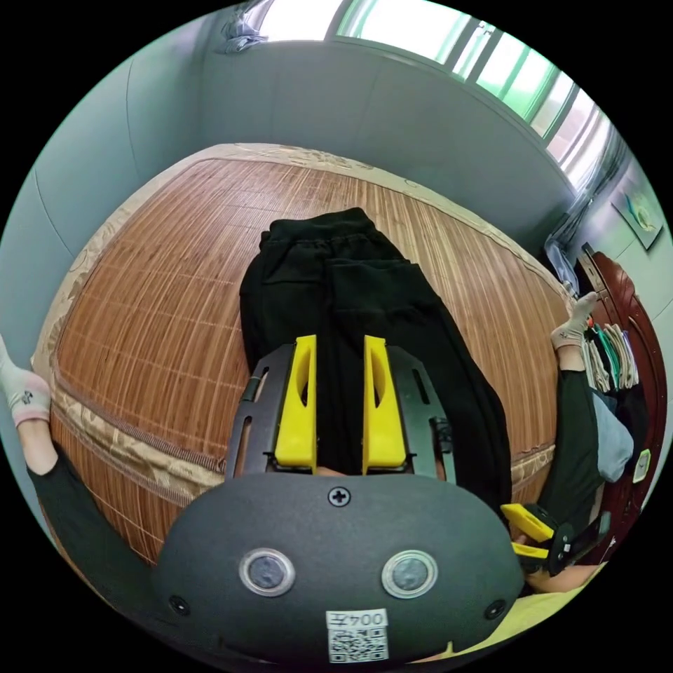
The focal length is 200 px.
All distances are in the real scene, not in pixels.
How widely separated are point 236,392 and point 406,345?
23.3 cm

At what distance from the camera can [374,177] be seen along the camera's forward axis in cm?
53.8

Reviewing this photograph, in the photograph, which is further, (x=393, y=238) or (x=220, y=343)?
(x=393, y=238)

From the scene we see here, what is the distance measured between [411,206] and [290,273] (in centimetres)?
51.1

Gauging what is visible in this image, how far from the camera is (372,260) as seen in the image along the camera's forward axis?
29.6 centimetres

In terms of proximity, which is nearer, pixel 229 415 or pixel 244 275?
pixel 229 415

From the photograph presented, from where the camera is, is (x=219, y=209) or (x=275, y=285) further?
(x=219, y=209)

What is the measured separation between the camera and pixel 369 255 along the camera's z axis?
0.30 metres

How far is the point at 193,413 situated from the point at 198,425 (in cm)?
1.7

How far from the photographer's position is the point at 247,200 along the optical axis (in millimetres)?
362

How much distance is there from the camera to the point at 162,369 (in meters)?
0.20

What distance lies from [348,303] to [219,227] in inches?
12.36

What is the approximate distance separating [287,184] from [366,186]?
0.801ft

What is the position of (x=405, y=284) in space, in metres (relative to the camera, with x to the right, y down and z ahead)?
(0.103, -0.088, 0.285)

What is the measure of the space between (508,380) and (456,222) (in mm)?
559

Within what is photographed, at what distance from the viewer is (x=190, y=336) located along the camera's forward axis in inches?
9.01

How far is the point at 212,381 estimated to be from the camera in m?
0.22

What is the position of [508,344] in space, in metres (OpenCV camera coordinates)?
(0.418, 0.005, 0.378)

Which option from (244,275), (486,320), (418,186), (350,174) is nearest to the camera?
(244,275)

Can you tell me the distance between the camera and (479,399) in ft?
0.81

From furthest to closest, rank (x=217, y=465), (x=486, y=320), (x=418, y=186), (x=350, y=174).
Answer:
(x=418, y=186) → (x=350, y=174) → (x=486, y=320) → (x=217, y=465)

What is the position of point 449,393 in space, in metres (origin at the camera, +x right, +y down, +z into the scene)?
(0.153, 0.070, 0.243)

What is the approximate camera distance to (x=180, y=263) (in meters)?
0.27
